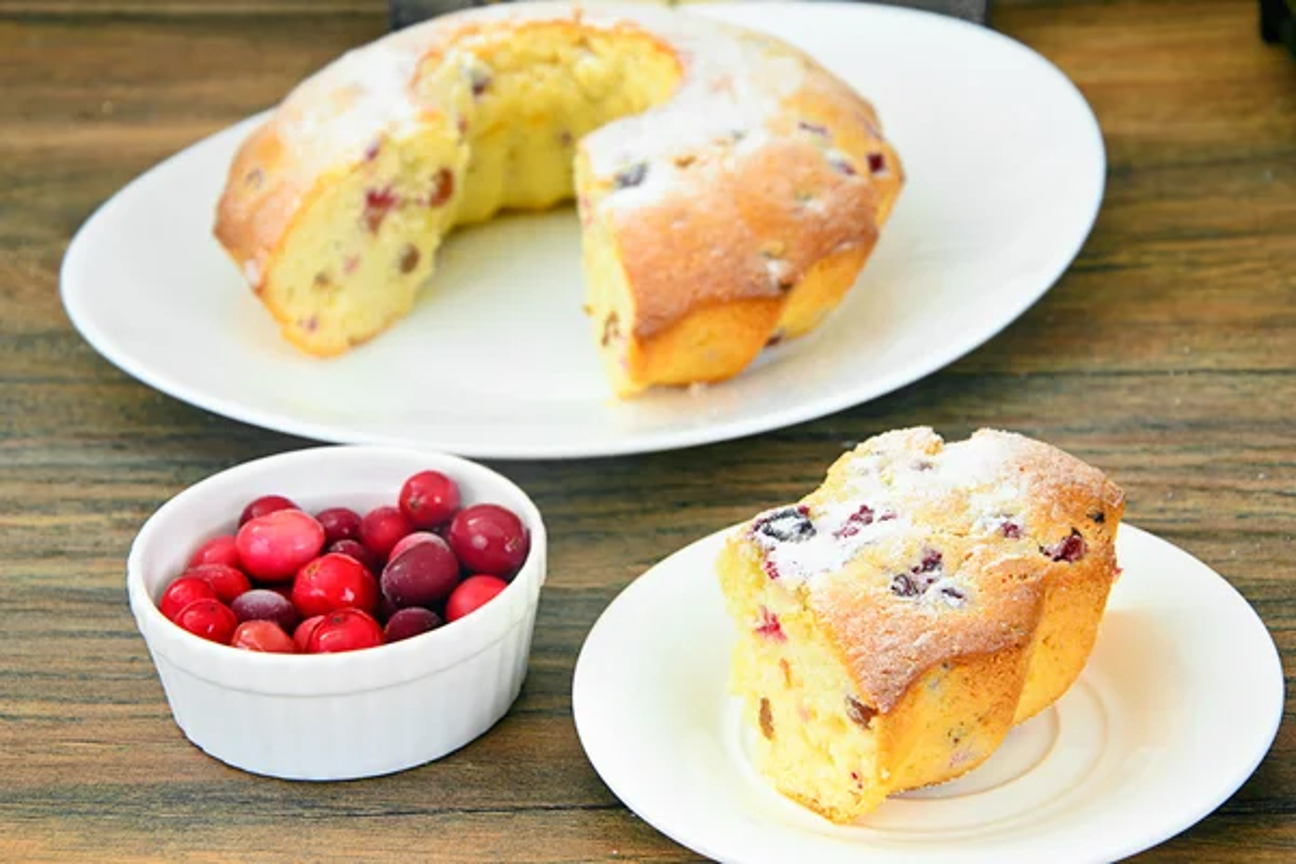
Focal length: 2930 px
* **depth of the red cranberry at (279, 543):** 0.63 metres
* **point-to-point distance the pile of cranberries at (348, 571)–the red cranberry at (279, 543):** 0.02 metres
* **the pile of cranberries at (348, 571) range from camera:** 0.62 metres
* **camera proximity point (757, 677) vs point (338, 158):** point (757, 677)
